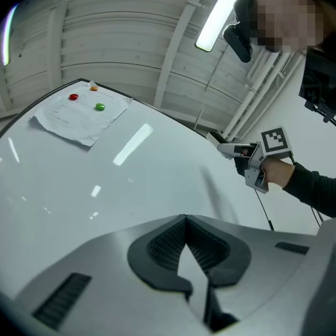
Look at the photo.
What depth would a depth sensor at the camera report for the whiteboard at (106,186), in centimeters? Digits only.
16.9
Give me the range from the camera to the point at (157,100). Report lengths in centimeters. Digits only.
125.0
What's the depth to the point at (138,98), in centimeters? Digits only.
137.2
